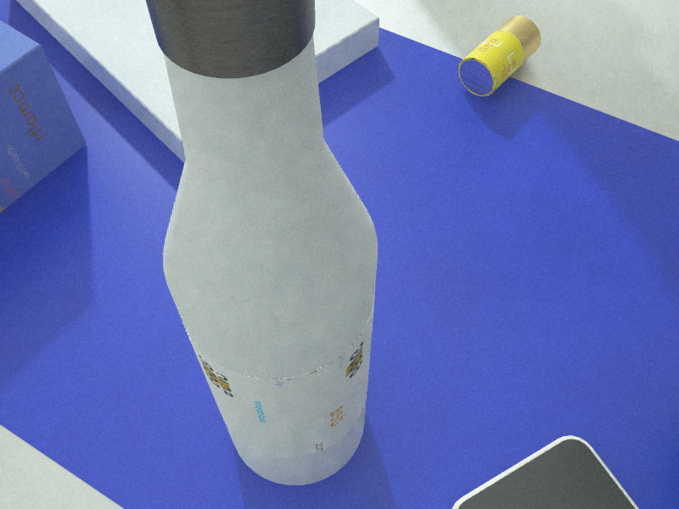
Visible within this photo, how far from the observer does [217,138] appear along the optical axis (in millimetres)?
136

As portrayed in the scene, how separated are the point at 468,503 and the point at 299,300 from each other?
15.5cm

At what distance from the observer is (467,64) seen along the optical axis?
40.7 cm

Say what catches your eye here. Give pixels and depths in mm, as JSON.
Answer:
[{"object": "battery", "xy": [499, 55], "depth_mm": 402}]

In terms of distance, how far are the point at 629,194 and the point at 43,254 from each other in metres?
0.312

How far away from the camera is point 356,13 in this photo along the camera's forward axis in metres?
0.426

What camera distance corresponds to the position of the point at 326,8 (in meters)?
0.428

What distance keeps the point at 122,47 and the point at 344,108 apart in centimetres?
13.5

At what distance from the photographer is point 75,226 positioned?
367 millimetres

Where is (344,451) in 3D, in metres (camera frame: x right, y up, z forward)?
(0.002, -0.080, 0.282)

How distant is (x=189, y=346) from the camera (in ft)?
1.080

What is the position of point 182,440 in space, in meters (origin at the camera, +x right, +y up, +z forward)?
(-0.069, -0.082, 0.304)

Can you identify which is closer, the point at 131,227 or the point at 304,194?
the point at 304,194

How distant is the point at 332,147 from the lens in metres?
0.397

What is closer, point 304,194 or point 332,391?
point 304,194

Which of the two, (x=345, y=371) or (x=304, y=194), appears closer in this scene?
(x=304, y=194)

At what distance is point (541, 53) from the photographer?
439mm

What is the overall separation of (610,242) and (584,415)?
98 millimetres
